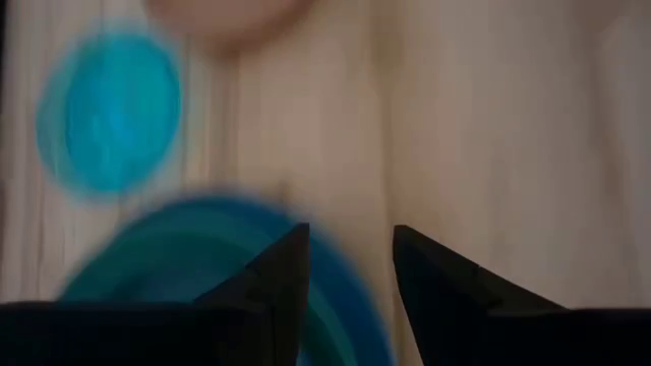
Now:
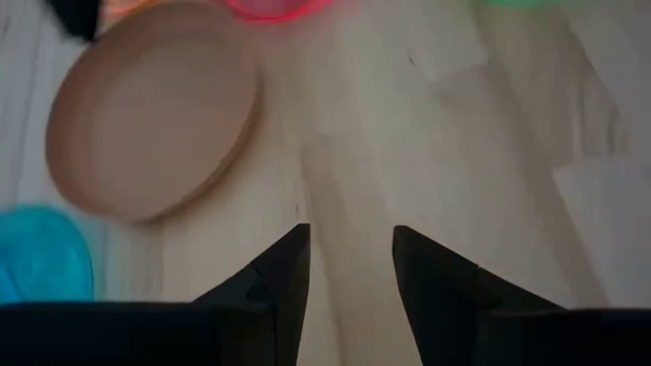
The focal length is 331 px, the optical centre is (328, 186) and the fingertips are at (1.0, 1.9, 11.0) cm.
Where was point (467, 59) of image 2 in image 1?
out of view
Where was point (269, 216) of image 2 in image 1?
[336, 66]
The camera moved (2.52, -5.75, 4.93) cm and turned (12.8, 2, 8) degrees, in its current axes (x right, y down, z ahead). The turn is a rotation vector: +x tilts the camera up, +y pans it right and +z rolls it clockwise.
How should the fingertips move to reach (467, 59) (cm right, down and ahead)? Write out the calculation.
Match in image 1: out of view, so can't triangulate
Estimated depth: about 21.5 cm
Right of the camera = (x - centre x) * depth / focal length = (467 - 328) * 21.5 / 331 = 9.0 cm
Down from the camera = (y - centre y) * depth / focal length = (59 - 186) * 21.5 / 331 = -8.2 cm
From the fingertips = (right, down, depth) - fingertips = (9.0, -8.2, 21.5) - (1.0, 1.9, 11.0) = (8.0, -10.1, 10.5) cm
Between the fingers? no
